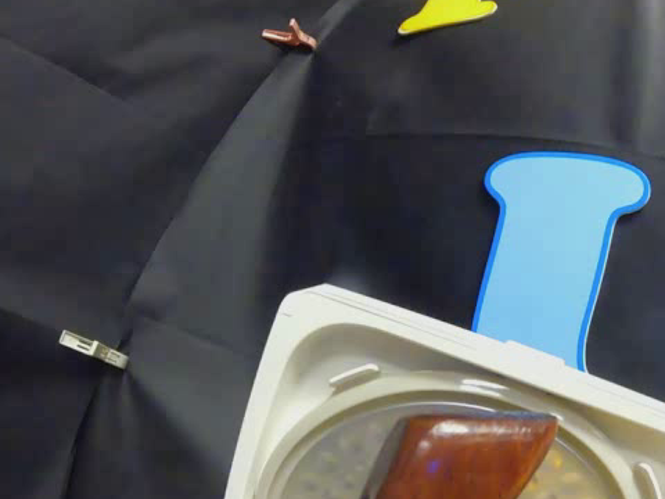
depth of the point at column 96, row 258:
581 millimeters.
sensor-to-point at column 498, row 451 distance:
60 millimeters.
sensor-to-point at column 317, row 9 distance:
879 millimeters.
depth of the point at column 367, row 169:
563 millimeters.
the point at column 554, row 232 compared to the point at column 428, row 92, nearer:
The point at column 554, row 232.
